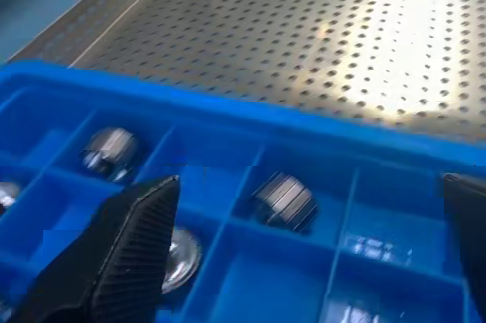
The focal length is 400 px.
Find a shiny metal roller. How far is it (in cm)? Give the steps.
Location: (110, 152)
Edge pixels: (98, 173), (127, 130)
Apparent span = √((127 − 98)² + (173 − 130)²) = 52 px
Physical span ≈ 3.2 cm
Depth = focal length × physical span / apparent span = 400 × 3.2 / 52 = 24.6 cm
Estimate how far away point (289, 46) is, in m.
0.361
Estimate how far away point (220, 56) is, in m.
0.358
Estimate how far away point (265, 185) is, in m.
0.215
